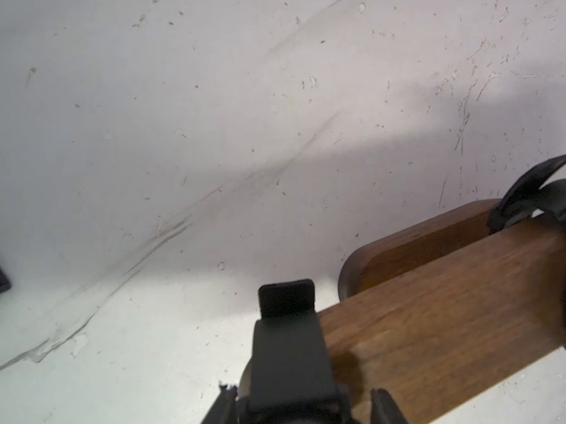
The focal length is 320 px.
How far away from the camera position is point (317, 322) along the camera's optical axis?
3.98 inches

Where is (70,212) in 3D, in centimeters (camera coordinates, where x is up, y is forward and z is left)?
(-0.1, 16.6, 10.4)

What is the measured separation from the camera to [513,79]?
0.695ft

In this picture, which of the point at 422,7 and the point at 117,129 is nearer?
the point at 117,129

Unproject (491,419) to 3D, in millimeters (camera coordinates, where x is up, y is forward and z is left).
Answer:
(-132, 199, -141)

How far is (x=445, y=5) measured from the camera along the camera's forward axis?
0.205 m

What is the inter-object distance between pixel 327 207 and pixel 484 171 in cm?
11.3

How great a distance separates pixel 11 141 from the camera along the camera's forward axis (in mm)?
164

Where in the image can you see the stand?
(448, 312)

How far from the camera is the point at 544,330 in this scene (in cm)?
11.2

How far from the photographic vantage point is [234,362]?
17.5 centimetres

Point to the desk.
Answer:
(154, 95)

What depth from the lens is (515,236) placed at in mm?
117

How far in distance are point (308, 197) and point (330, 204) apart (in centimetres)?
1.4

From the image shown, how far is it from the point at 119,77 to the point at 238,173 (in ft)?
0.240

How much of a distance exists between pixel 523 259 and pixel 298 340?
3.37 inches

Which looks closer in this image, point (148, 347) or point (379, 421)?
point (379, 421)

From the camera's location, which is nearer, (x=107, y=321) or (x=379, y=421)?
(x=379, y=421)

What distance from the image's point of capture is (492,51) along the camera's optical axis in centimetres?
21.0
